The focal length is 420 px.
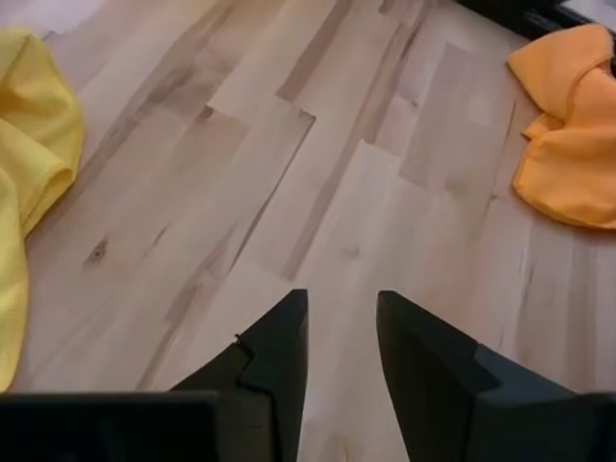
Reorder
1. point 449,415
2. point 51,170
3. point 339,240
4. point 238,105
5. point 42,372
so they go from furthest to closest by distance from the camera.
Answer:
point 238,105, point 339,240, point 51,170, point 42,372, point 449,415

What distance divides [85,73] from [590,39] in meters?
0.48

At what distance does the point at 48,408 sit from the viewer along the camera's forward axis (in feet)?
0.11

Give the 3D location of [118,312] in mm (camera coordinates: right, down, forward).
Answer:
(-121, 52, 264)

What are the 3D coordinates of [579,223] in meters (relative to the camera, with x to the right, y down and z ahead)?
(0.257, -0.007, 0.391)

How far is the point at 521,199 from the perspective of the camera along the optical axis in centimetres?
39.5

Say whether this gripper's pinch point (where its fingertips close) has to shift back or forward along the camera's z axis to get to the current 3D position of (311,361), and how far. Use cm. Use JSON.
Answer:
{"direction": "forward", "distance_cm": 17.0}

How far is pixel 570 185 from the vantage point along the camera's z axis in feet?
1.31

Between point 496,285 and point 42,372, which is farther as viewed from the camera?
point 496,285

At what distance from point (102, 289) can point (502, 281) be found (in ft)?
1.01

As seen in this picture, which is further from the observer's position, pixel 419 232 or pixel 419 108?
pixel 419 108

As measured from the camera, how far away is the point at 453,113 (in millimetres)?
424

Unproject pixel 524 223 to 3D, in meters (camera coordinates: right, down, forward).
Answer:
(0.199, -0.006, 0.381)

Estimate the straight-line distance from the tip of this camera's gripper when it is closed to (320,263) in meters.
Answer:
0.20

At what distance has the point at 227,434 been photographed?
0.04 m

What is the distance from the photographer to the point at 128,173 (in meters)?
0.31

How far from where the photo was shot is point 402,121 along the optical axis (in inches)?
15.78

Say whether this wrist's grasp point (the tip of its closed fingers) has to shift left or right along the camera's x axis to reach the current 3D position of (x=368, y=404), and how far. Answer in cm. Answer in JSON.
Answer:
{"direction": "right", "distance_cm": 3.1}

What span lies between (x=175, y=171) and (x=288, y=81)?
0.14 m

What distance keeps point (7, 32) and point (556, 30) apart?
1.869 ft

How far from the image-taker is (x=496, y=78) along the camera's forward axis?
467 millimetres

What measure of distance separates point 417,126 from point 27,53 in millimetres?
321

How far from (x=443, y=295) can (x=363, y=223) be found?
0.08 m

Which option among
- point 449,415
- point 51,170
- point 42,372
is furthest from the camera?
point 51,170

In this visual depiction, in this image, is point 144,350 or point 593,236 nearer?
point 144,350

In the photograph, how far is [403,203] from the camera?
358 mm

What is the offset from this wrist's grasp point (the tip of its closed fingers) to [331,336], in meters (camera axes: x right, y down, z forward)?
(0.007, 0.054, 0.181)
